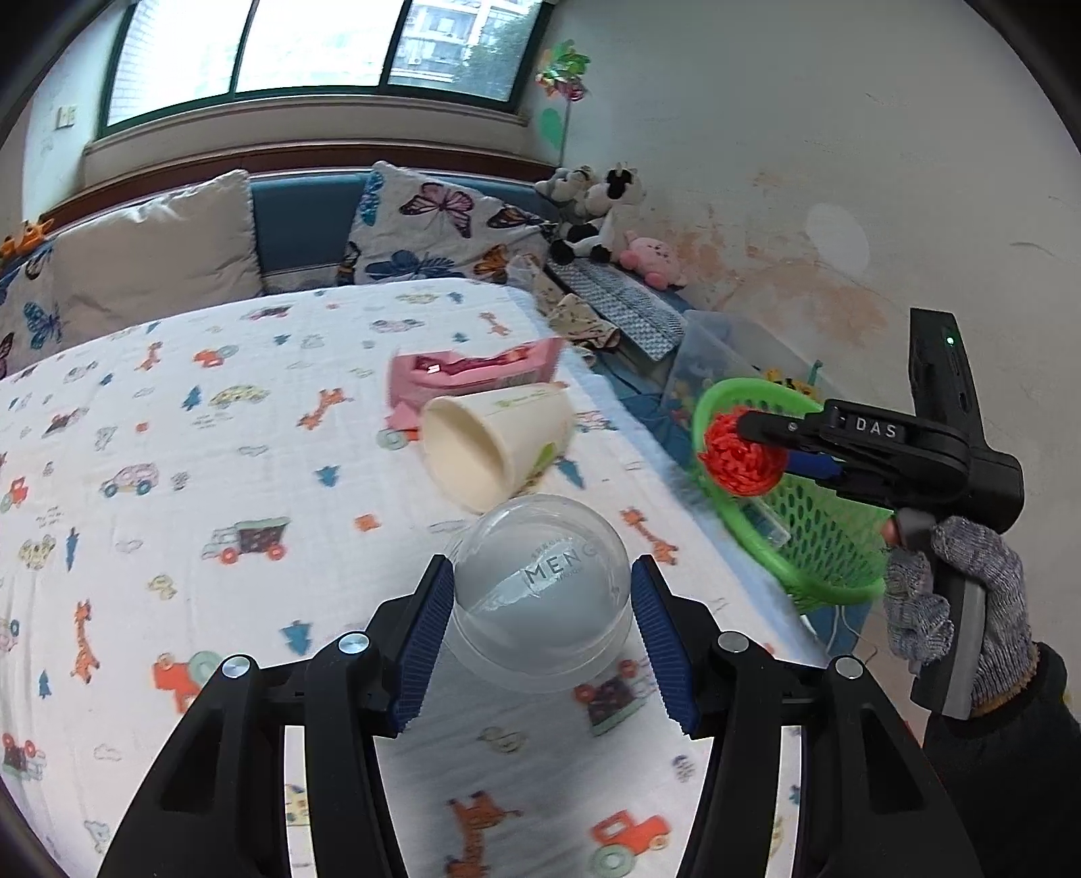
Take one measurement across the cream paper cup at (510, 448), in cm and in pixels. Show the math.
Actual span ≈ 9.4 cm
Endpoints: (425, 460), (569, 440)
Apparent span = √((569 − 425)² + (460 − 440)²) = 145 px
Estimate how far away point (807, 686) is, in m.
0.063
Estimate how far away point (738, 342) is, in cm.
100.9
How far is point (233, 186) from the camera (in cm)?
62.4
